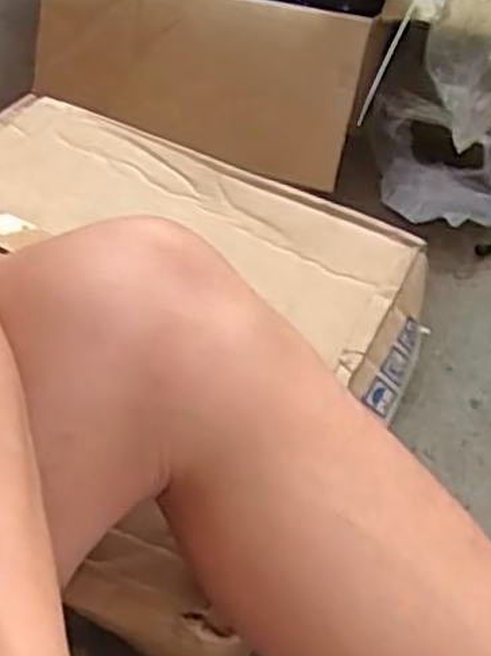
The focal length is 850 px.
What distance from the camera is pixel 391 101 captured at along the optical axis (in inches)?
26.13

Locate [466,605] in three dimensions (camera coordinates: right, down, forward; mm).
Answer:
(100, 125, 388)

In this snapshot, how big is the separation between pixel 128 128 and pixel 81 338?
0.29m

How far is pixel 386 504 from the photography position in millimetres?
394

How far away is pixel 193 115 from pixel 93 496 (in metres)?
0.39

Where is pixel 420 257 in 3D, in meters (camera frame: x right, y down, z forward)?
(0.107, -0.044, 0.518)

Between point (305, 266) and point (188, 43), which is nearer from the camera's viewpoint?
point (305, 266)

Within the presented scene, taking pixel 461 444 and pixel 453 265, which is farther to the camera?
pixel 453 265

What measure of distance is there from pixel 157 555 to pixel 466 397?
274mm

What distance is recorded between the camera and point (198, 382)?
1.230 feet

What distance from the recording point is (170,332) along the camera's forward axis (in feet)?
1.22

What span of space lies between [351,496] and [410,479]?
0.04 metres

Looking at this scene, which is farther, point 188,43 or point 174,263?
point 188,43

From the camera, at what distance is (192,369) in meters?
0.37

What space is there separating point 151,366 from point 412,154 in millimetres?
391

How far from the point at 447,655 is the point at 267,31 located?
1.498 ft

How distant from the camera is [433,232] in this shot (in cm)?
67.7

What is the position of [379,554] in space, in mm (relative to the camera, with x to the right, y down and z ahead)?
(60, 100, 382)

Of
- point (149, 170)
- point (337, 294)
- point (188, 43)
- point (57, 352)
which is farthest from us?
point (188, 43)

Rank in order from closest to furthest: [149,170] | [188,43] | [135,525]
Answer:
[135,525], [149,170], [188,43]

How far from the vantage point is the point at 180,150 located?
1.947ft

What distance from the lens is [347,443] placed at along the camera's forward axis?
1.305ft

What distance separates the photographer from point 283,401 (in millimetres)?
389
